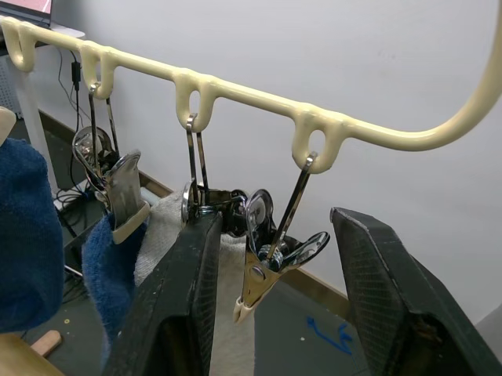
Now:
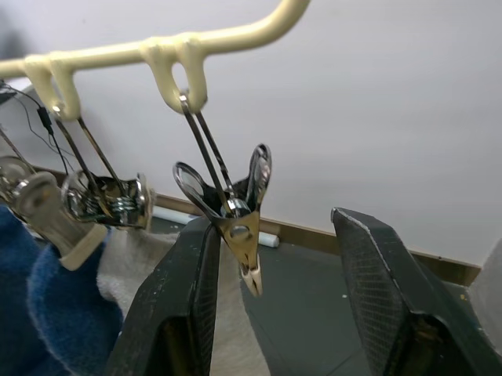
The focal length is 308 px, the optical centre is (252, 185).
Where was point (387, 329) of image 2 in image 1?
on the gripper
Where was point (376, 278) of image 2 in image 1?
on the gripper
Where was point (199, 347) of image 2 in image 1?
on the gripper
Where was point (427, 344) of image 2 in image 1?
on the gripper
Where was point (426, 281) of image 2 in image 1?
on the gripper
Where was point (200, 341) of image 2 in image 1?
on the gripper
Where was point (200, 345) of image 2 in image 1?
on the gripper
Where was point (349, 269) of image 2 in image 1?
on the gripper
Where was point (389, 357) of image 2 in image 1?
on the gripper
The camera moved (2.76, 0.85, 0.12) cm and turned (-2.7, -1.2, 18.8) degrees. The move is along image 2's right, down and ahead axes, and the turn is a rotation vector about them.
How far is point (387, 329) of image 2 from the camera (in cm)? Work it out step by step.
Match in image 1: it moves with the camera, so can't triangulate
Depth ~ 6.6 cm
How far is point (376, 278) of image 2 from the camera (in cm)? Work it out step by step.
Match in image 1: it moves with the camera, so can't triangulate
Depth ~ 7.1 cm
